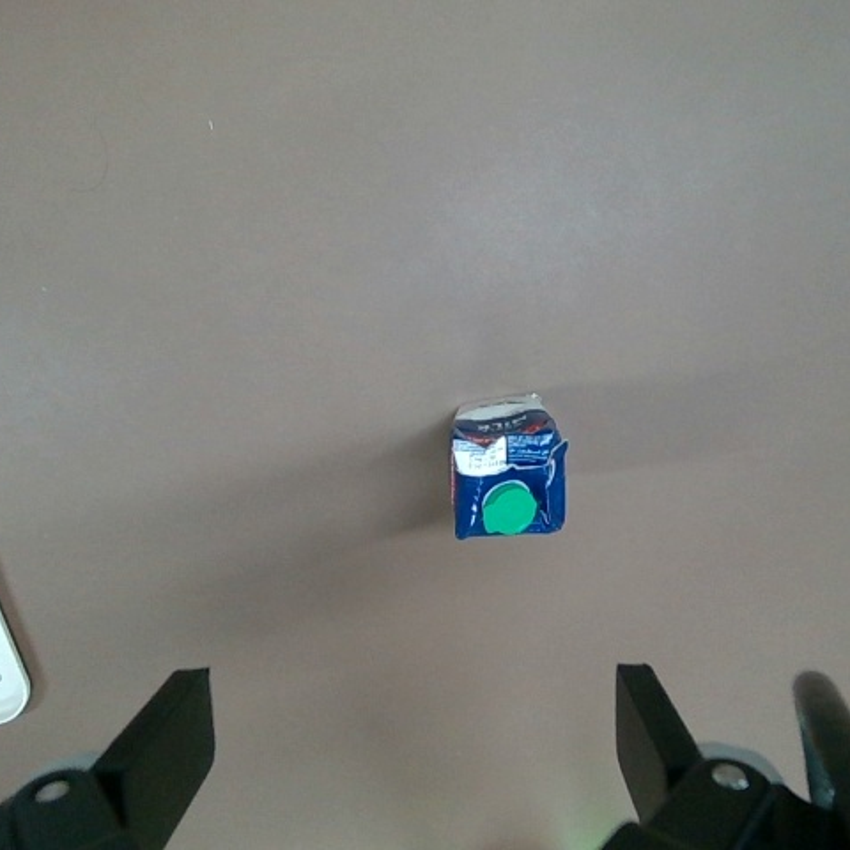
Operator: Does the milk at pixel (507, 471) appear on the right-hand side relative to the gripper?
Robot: yes
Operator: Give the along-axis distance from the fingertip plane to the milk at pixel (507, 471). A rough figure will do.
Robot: 25 centimeters
